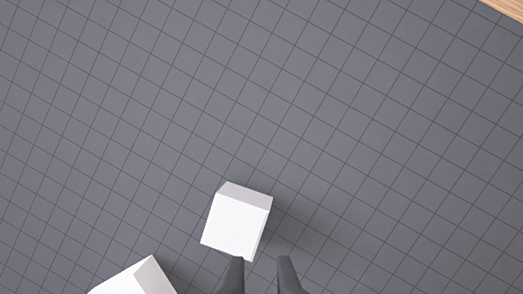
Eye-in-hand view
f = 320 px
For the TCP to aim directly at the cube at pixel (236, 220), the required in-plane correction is 0.011 m to the left and 0.009 m up.
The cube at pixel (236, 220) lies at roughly 0.148 m from the camera.
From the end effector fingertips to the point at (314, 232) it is 0.062 m.
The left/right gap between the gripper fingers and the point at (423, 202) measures 0.085 m to the right.
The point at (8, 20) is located 0.194 m from the end effector's fingertips.
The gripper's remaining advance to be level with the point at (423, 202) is 0.048 m.
